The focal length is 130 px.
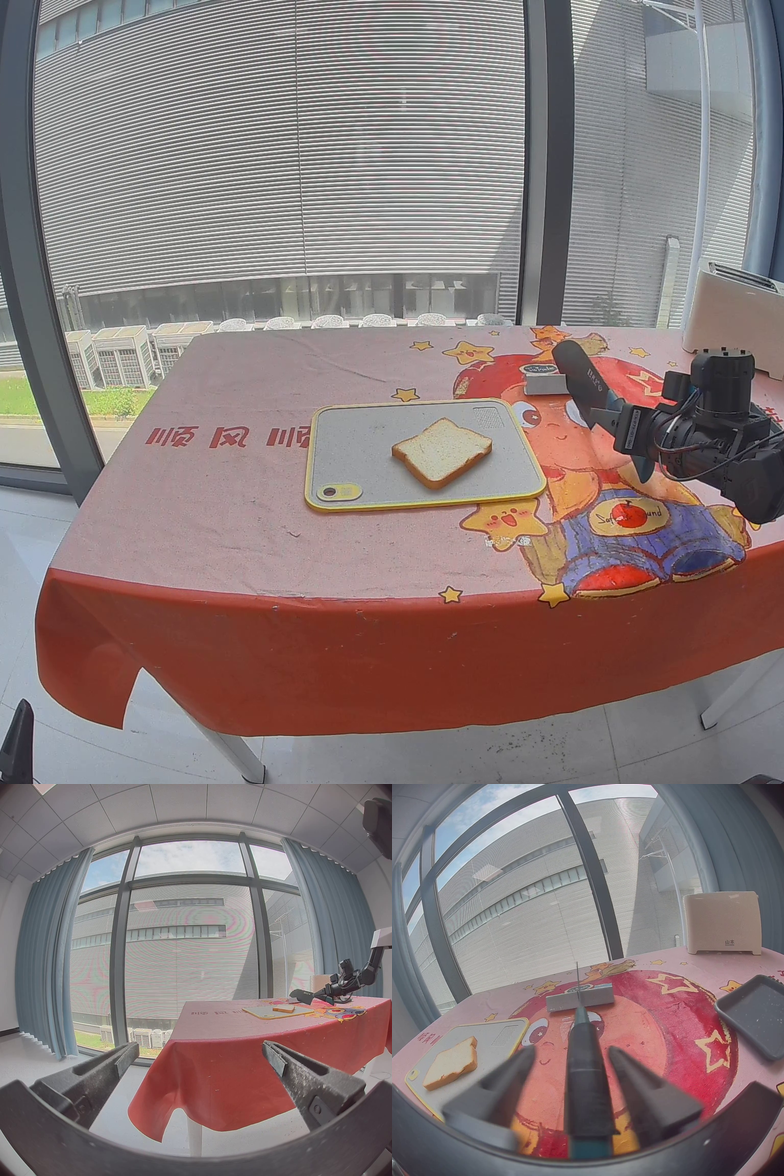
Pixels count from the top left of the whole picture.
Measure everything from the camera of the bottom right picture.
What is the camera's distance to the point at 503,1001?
329mm

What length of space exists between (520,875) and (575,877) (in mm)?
372

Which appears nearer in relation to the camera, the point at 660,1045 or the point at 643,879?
the point at 660,1045

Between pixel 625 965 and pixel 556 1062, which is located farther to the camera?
pixel 625 965

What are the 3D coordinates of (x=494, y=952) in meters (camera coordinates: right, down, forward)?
(-0.746, -0.220, 0.902)

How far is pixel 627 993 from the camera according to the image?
232mm

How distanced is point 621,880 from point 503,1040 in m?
0.888

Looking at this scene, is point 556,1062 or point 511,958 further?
point 511,958

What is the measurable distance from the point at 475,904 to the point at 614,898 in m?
1.048

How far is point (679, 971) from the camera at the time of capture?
0.829 feet

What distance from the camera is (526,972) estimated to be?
3.162ft

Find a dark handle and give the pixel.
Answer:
[585,1080]

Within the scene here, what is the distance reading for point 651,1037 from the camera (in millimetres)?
133

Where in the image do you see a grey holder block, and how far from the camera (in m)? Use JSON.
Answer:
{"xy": [583, 996], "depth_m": 0.217}

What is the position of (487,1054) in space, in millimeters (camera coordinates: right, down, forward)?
(-141, 108, 142)

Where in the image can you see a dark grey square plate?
(758, 1014)

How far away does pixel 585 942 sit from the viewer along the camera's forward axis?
2.804ft

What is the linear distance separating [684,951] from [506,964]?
1.110 meters

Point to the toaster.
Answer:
[722, 923]

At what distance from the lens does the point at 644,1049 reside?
4.78 inches

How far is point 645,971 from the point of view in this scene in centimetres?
30.1
